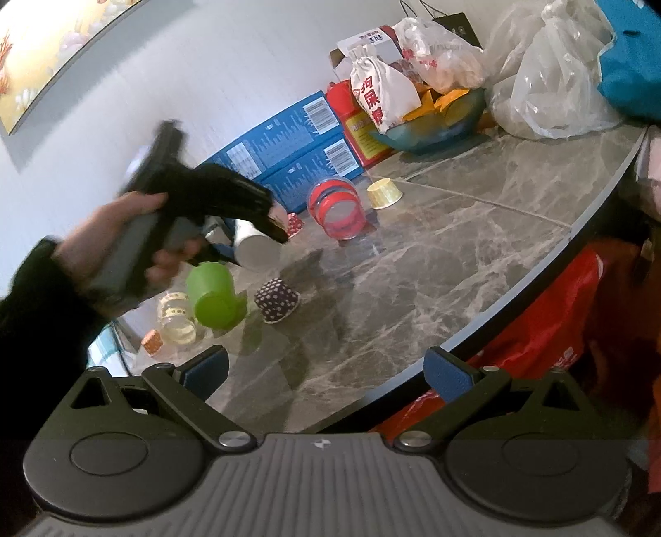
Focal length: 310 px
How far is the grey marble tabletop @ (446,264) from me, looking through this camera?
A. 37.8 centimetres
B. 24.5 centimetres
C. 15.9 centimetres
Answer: B
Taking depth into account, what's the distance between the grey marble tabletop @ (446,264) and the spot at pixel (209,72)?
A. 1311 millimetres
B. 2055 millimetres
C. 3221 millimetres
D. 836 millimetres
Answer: D
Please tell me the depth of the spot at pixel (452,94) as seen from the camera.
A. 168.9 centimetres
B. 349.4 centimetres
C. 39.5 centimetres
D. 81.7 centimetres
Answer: C
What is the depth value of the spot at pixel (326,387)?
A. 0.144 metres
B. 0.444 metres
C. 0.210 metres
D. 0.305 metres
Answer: C
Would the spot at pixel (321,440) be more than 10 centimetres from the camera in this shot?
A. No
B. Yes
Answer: A
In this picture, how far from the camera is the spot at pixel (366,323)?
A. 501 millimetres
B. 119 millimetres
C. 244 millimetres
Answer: C
